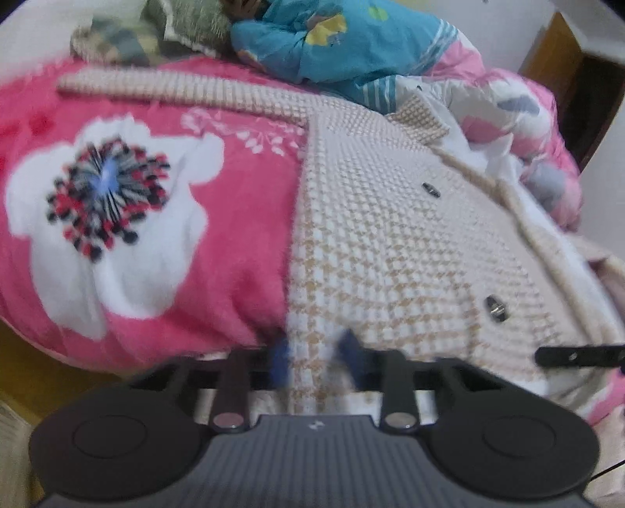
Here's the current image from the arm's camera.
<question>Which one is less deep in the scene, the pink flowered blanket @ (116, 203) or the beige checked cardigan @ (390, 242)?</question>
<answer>The pink flowered blanket</answer>
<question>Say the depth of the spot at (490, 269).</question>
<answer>267 mm</answer>
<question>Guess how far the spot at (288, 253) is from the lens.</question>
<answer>187 mm</answer>
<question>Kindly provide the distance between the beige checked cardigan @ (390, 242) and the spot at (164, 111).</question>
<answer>302 mm</answer>
